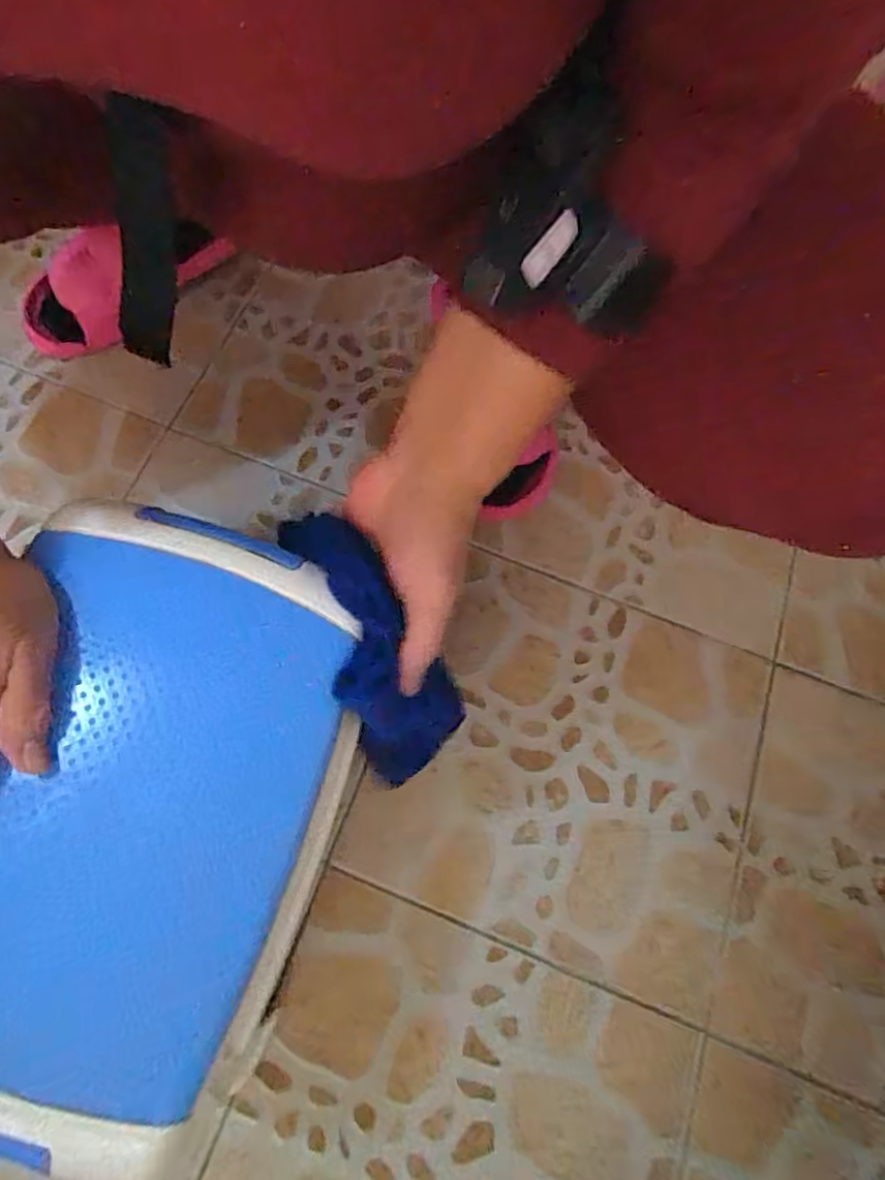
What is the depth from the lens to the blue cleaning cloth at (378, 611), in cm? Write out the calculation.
Edges: (308, 513), (429, 764)
True span parallel to the image plane ≈ 16.1 cm
Apparent span = √((429 - 308)² + (764 - 513)²) = 279 px
Focal length ≈ 640 px
Distance from the camera = focal length · true span / apparent span = 640 · 16.1 / 279 = 36.9 cm
